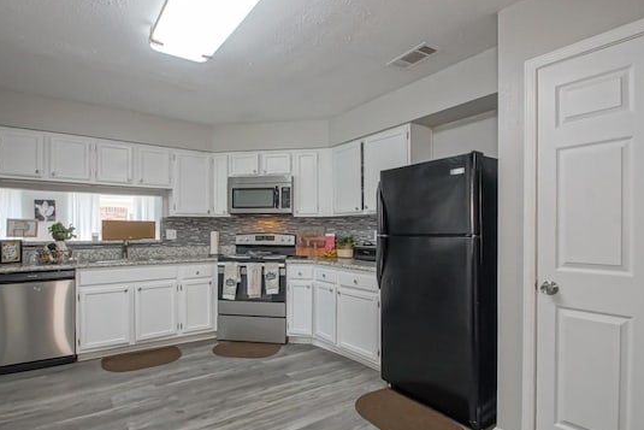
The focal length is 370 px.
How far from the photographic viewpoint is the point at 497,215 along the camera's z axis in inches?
90.3

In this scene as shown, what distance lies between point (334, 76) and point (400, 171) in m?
1.04

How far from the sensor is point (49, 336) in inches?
123

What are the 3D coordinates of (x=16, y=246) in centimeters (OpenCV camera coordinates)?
(-287, 29, 333)

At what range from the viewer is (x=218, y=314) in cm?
394

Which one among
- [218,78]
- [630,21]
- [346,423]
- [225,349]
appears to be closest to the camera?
[630,21]

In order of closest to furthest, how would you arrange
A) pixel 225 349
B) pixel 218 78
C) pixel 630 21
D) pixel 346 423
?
pixel 630 21 → pixel 346 423 → pixel 218 78 → pixel 225 349

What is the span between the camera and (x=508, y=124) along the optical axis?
7.17 ft

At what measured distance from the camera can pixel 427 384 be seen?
8.20 ft

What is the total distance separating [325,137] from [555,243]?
280cm

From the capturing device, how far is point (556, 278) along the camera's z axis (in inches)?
77.9

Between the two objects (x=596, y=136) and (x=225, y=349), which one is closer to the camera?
(x=596, y=136)

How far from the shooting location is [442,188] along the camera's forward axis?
2394 mm

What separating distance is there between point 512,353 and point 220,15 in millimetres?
2468

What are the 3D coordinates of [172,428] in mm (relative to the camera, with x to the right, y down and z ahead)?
(-915, 1301, 2221)

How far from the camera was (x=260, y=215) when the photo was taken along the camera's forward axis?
4529 millimetres

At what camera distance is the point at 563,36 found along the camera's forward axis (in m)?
1.94

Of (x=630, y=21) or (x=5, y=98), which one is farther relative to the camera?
(x=5, y=98)

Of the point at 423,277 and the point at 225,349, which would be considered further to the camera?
the point at 225,349

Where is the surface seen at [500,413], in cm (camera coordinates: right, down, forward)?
(102, 114, 220)

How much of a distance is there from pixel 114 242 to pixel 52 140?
121cm

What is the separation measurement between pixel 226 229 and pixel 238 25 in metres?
2.82

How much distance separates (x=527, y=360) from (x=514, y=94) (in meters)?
1.47
